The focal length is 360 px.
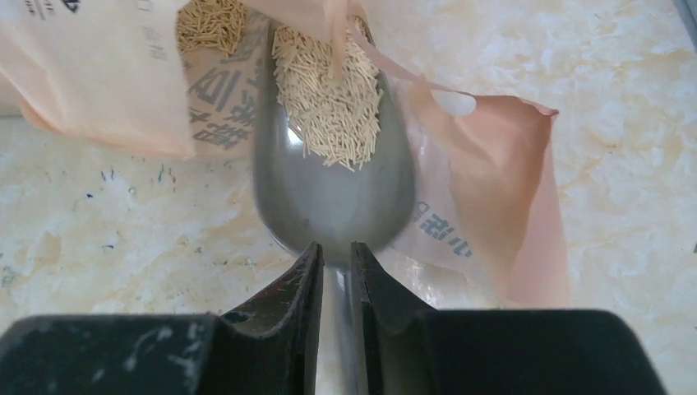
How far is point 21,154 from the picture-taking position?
217 millimetres

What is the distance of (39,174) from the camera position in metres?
0.21

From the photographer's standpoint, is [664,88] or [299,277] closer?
[299,277]

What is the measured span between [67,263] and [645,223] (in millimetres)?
345

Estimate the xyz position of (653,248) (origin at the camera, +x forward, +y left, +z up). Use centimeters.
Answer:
(21.0, -18.2, -2.9)

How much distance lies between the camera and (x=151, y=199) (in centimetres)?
21.3

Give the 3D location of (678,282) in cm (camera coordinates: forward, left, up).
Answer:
(20.6, -19.3, -4.8)

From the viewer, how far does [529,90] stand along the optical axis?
0.749ft

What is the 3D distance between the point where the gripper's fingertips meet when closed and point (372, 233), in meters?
0.05

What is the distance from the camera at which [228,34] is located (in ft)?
0.70

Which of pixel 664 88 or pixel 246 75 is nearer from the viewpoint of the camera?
pixel 246 75

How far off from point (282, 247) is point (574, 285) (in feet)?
0.56

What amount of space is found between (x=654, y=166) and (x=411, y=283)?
170mm

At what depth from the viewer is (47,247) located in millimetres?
207

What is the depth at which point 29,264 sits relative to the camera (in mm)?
205

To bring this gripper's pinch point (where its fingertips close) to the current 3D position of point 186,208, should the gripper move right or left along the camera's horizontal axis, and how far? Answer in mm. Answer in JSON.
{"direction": "left", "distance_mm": 93}

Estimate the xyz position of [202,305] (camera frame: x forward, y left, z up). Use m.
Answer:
(0.202, 0.083, -0.060)

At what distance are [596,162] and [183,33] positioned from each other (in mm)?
266

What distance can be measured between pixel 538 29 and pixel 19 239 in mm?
352

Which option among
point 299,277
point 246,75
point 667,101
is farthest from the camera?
point 667,101

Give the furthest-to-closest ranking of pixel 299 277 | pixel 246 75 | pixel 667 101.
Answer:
pixel 667 101 → pixel 246 75 → pixel 299 277

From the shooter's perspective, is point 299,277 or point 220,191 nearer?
point 299,277

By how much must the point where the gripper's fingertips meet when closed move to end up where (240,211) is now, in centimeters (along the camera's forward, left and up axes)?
(6.3, 6.1, 1.3)

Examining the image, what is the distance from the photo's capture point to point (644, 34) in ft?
0.78

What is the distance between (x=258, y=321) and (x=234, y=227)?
0.485 feet

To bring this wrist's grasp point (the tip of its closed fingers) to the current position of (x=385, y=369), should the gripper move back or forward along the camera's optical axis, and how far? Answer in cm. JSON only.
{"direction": "back", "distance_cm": 9.8}

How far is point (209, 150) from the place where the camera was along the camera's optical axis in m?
0.19
